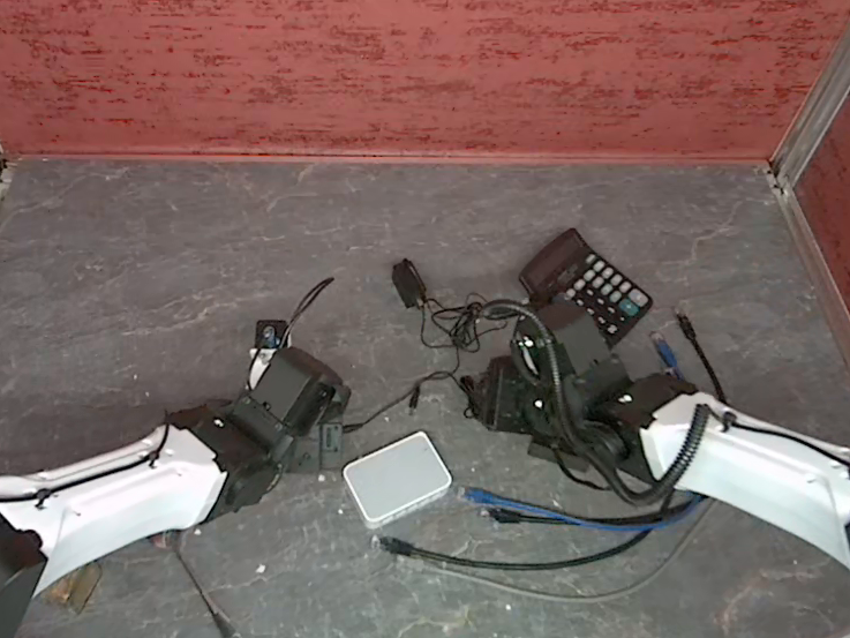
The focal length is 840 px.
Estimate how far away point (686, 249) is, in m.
1.148
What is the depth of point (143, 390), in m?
0.995
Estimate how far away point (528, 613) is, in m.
0.840
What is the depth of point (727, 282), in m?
1.117
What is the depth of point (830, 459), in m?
0.522
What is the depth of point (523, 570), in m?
0.868
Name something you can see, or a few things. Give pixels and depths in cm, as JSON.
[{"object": "black ethernet cable", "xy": [639, 538], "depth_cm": 89.0}, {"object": "grey thin cable", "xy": [669, 564], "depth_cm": 86.8}]
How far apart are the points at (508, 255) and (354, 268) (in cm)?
21.0
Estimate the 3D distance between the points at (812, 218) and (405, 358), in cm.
67.8
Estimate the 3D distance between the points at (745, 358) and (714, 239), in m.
0.195
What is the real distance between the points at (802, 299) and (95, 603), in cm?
93.2
